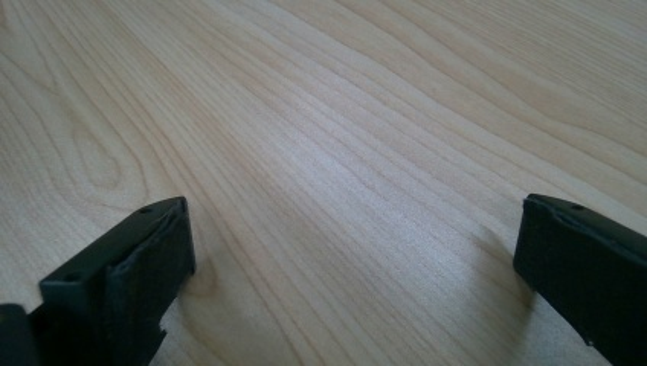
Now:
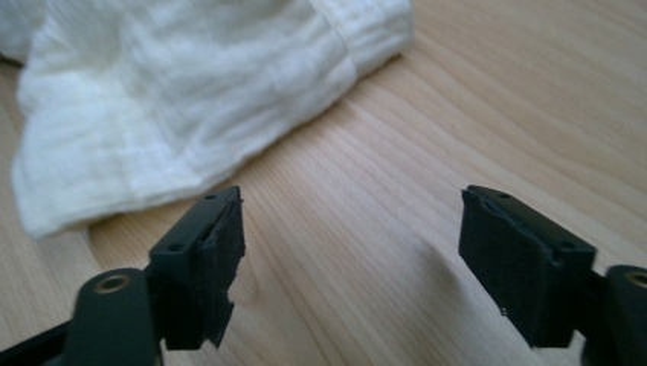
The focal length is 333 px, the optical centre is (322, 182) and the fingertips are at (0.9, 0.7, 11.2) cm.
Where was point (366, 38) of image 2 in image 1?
out of view
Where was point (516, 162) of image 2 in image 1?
[503, 125]
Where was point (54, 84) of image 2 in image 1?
out of view
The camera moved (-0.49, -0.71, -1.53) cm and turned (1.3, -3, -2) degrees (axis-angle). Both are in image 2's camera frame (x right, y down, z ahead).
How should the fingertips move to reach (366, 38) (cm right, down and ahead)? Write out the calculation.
In image 1: out of view, so can't triangulate
Depth by eye ~ 14.3 cm
Right of the camera = (x - centre x) * depth / focal length = (366 - 322) * 14.3 / 333 = 1.9 cm
Down from the camera = (y - centre y) * depth / focal length = (38 - 182) * 14.3 / 333 = -6.2 cm
Offset = (right, down, depth) - fingertips = (1.9, -6.2, 14.3) - (0.9, 0.7, 11.2) = (1.0, -6.9, 3.1) cm
Between the fingers? no
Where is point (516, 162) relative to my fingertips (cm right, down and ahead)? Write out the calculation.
In image 1: (503, 125)
Lens distortion: small
Corrected for the turn = (503, 125) rotated by (-1.3, 3, 2) degrees = (527, 138)
Shift in y = 138 - 162 = -24 px
Pixels from centre = 138 - 182 = -44 px
Depth = (focal length * move down - pixels from centre * move ahead) / shift = (333 * (-0.71) - (-44) * (-1.53)) / (-24) = (-236.43 - 67.32) / (-24) = -303.75 / (-24) = 12.7 cm
Right of the camera = (x - centre x) * depth / focal length = (516 - 322) * 12.7 / 333 = 7.4 cm
Down from the camera = (y - centre y) * depth / focal length = (162 - 182) * 12.7 / 333 = -0.8 cm
Offset = (right, down, depth) - fingertips = (7.4, -0.8, 12.7) - (0.9, 0.7, 11.2) = (6.5, -1.5, 1.5) cm
Between the fingers? no
